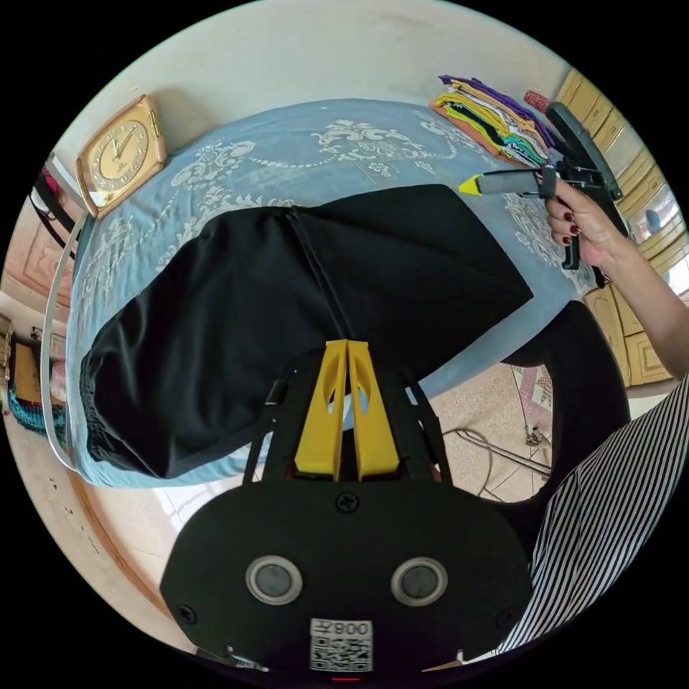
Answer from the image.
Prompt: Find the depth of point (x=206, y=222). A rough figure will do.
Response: Roughly 39 centimetres from the viewpoint.

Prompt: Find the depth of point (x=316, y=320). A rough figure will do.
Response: Roughly 34 centimetres from the viewpoint.

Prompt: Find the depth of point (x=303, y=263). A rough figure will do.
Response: Roughly 35 centimetres from the viewpoint.

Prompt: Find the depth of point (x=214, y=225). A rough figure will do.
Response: Roughly 32 centimetres from the viewpoint.

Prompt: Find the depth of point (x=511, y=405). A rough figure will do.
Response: Roughly 116 centimetres from the viewpoint.

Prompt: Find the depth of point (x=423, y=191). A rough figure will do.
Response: Roughly 40 centimetres from the viewpoint.

